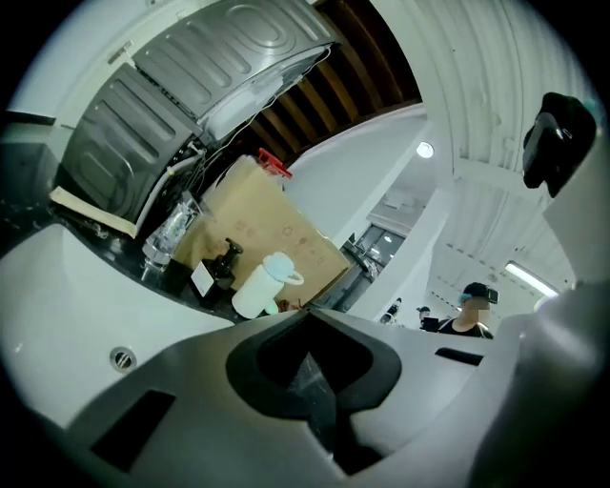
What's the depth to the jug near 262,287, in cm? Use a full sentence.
In this image, the depth of the jug near 262,287 is roughly 34.1 centimeters.
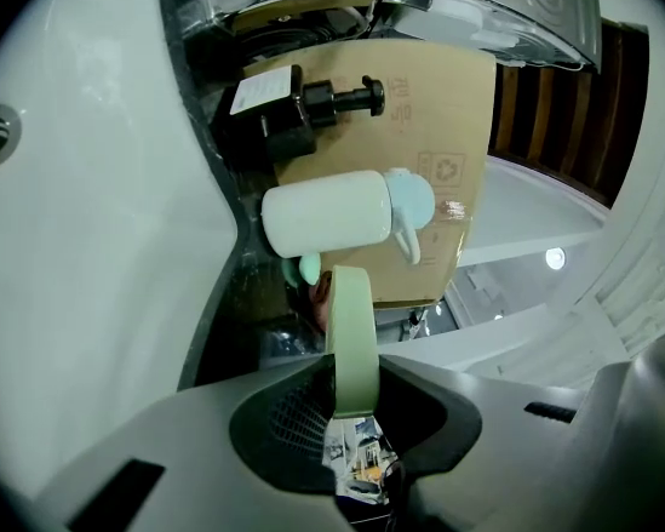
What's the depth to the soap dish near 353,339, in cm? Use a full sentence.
In this image, the depth of the soap dish near 353,339 is roughly 9.5 centimeters.
